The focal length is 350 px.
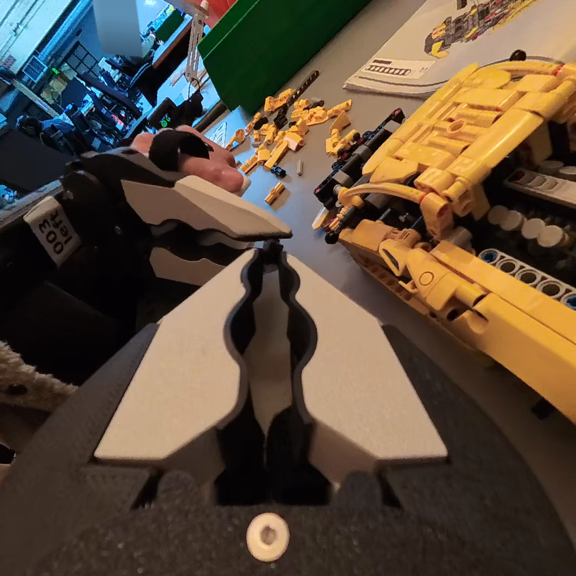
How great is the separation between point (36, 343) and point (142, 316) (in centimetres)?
9.4

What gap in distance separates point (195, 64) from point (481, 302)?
1.106 m

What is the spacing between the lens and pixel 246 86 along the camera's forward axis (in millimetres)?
524

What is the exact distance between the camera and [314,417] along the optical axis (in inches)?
2.78

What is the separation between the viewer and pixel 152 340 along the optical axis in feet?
0.290

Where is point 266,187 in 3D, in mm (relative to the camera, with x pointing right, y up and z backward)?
(-26, 111, -388)

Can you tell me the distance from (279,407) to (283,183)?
0.788 ft

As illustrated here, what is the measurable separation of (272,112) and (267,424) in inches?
17.54

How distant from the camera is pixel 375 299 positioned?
214 millimetres

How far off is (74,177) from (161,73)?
298.5cm

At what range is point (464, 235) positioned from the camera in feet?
0.475

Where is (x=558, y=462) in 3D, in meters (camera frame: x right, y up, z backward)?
(0.094, -0.061, -0.126)

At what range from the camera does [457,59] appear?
285 mm

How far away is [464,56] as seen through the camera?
278mm

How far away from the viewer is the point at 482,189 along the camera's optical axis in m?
0.146

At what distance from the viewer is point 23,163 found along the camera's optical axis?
1052mm

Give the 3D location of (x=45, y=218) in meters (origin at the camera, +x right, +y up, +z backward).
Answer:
(-0.153, 0.044, -0.216)
